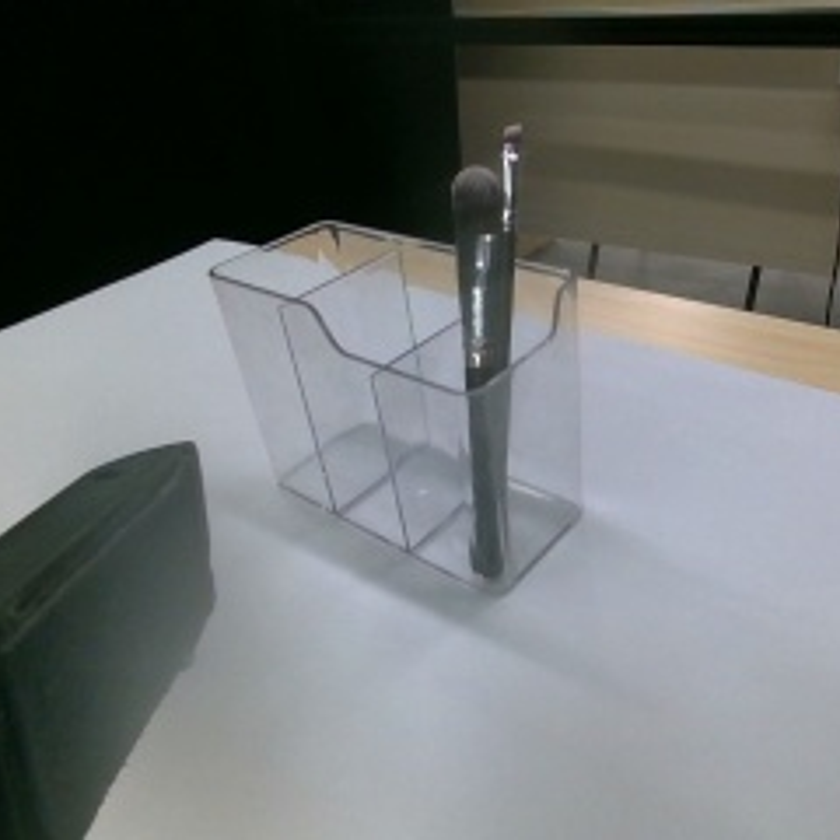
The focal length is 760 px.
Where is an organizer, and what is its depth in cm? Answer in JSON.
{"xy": [358, 397], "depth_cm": 25.5}
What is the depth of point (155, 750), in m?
0.229
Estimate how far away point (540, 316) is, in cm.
25.9
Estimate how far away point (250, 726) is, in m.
0.233
